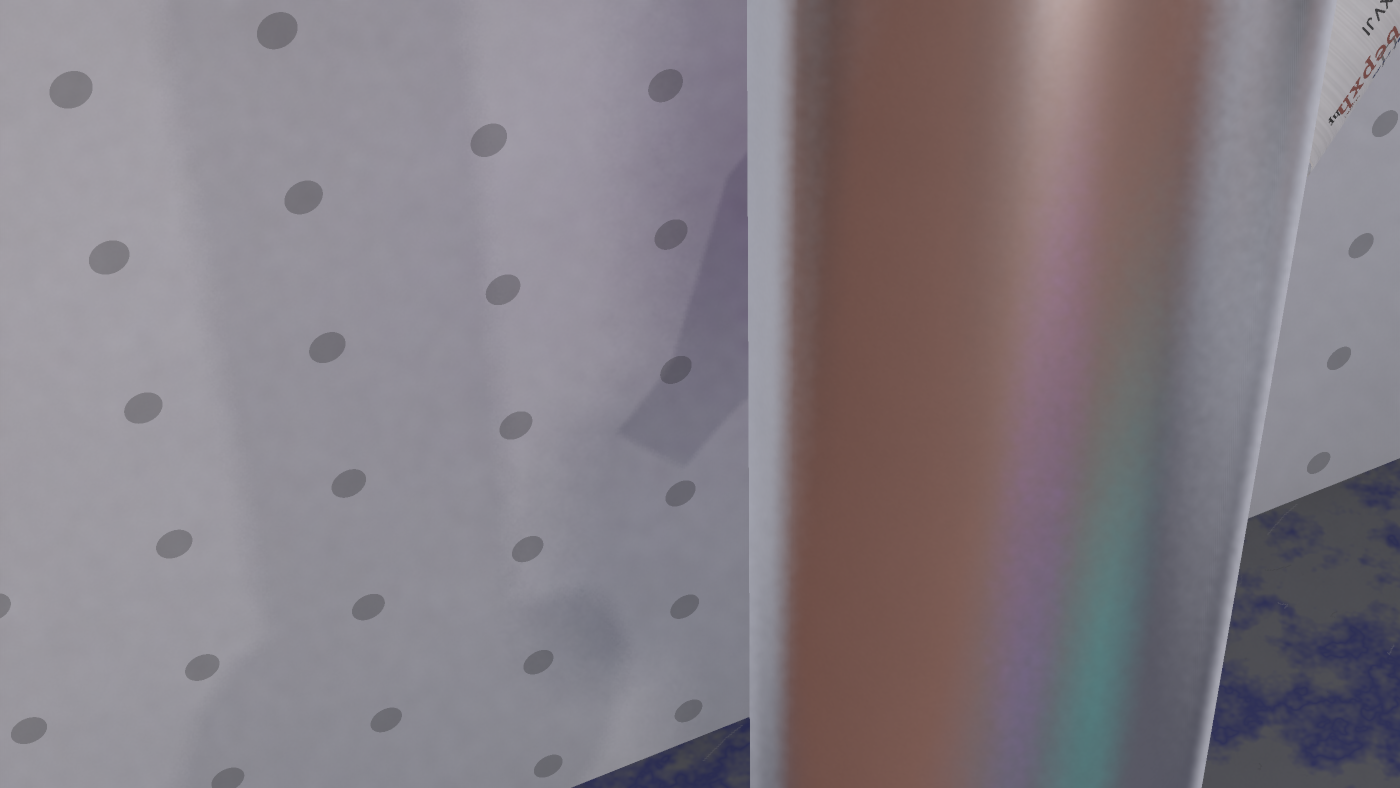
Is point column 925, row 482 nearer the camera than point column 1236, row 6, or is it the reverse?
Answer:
Point column 1236, row 6
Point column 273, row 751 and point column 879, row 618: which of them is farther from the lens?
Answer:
Point column 273, row 751
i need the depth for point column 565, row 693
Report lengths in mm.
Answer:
841 mm
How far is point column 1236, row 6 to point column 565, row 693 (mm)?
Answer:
594 mm
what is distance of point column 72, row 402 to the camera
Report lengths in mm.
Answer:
676 mm
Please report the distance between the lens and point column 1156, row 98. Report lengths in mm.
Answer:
275 mm
